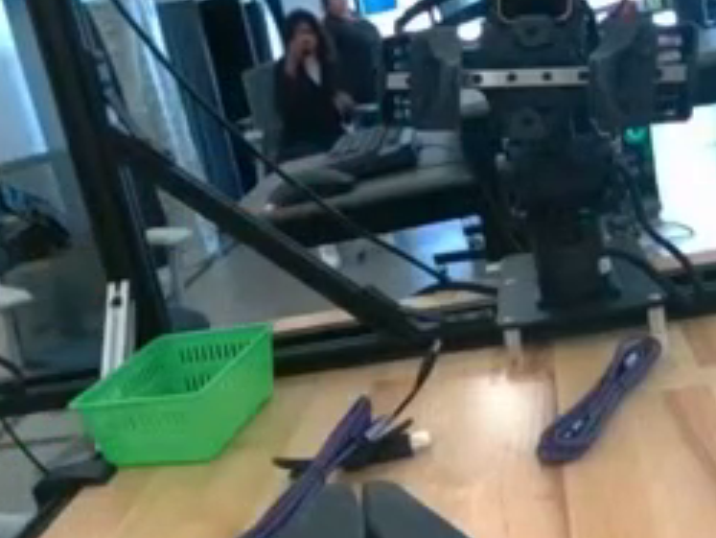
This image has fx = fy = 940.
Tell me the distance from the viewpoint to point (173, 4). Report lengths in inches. Approx. 190.2 inches
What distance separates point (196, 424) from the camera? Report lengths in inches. Approx. 25.0 inches
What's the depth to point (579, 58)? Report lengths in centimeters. Approx. 58.1 centimeters
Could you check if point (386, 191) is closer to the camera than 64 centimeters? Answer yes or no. No
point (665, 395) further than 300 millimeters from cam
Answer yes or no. Yes
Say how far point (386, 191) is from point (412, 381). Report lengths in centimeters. Approx. 57.8 centimeters
